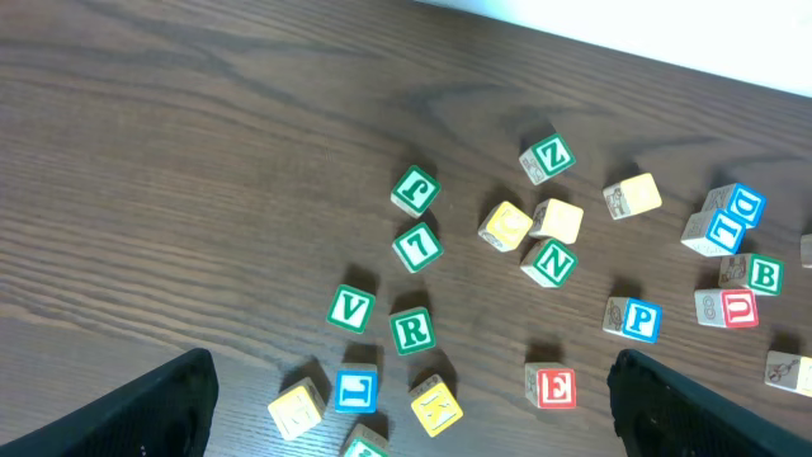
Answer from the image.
[request] How much lateral travel brings the tool tip in line with the red-edged block at x=551, y=392?
[reply] right: 11.1 cm
[request] How far does the hand need to go straight ahead to be even with the red-edged block at x=551, y=392?
[reply] 16.1 cm
[request] State the up/down offset of the red-edged block at x=551, y=392 from the gripper's pointing line in the gripper's frame.
[reply] down: 18.4 cm
